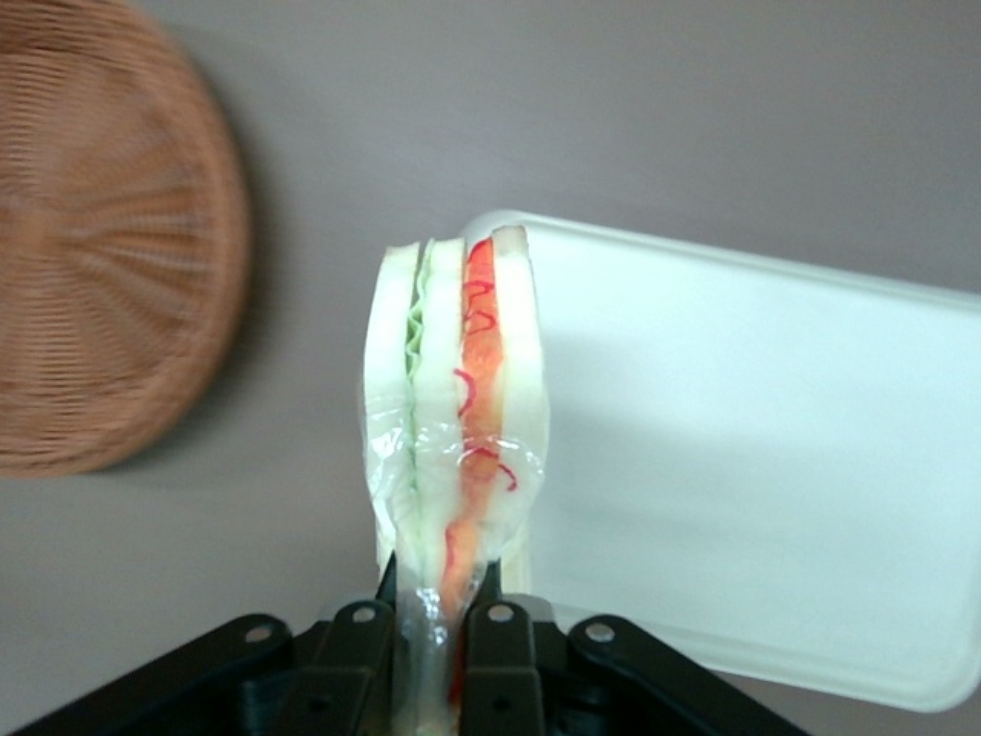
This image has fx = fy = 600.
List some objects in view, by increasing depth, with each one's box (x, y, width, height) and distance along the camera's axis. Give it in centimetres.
1. brown wicker basket: [0, 0, 248, 477]; 36.6 cm
2. white plastic tray: [464, 212, 517, 499]; 37.5 cm

